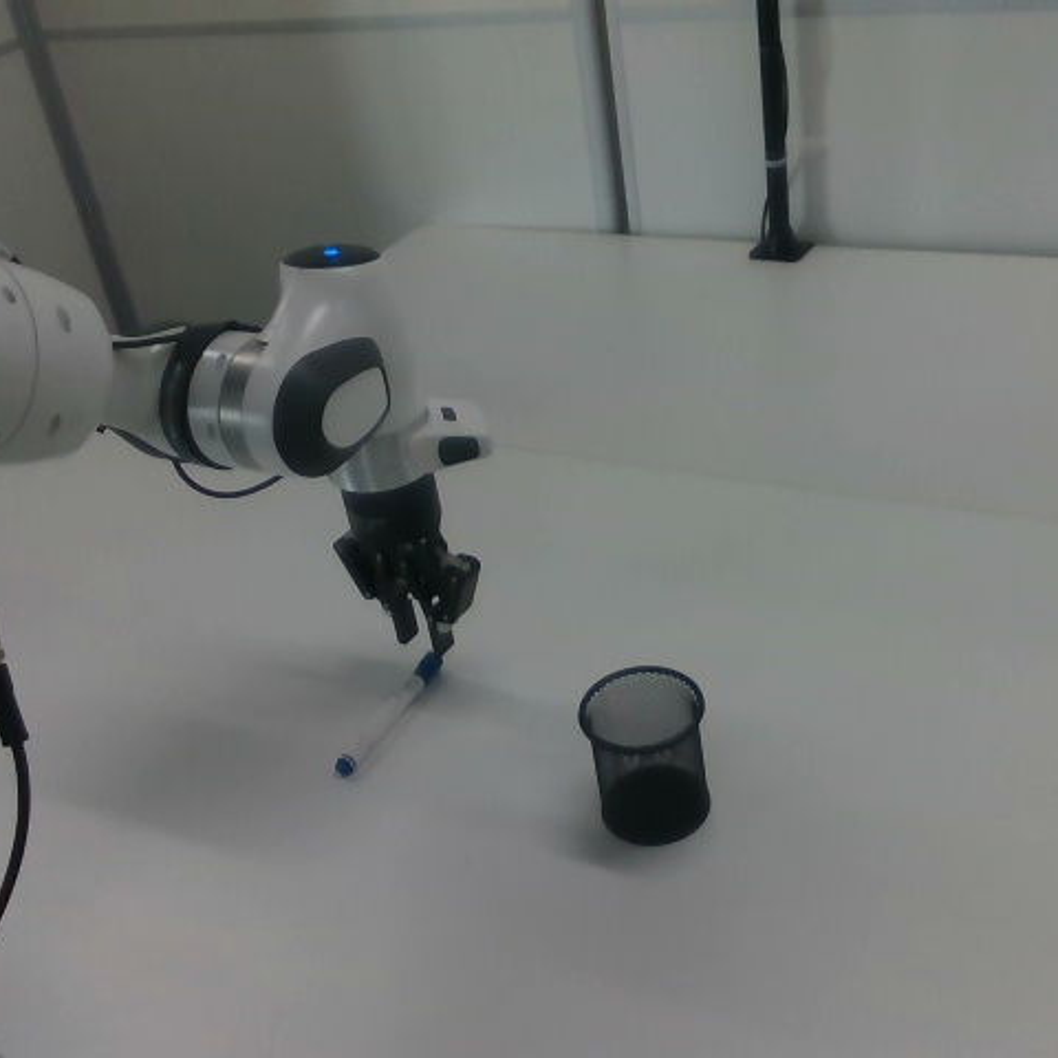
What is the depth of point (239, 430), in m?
0.90
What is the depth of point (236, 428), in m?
0.90
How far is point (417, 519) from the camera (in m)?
1.05
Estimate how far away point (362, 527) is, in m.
1.05
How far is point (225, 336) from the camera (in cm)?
92.9
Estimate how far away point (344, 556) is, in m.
1.13
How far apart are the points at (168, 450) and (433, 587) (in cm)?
24.9
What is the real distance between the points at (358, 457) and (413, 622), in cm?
20.9
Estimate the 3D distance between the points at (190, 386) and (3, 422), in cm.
24.1
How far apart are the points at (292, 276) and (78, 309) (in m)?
0.24
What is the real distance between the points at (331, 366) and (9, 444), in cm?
25.5
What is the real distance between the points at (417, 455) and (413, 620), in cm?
19.9
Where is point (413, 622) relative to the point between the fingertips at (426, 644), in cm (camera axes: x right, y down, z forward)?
-1.2, -1.9, 0.5
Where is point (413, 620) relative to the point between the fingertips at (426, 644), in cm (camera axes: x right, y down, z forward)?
-1.2, -2.1, 0.4
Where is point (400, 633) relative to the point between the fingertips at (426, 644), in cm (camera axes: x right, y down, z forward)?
-2.2, -1.0, -0.6
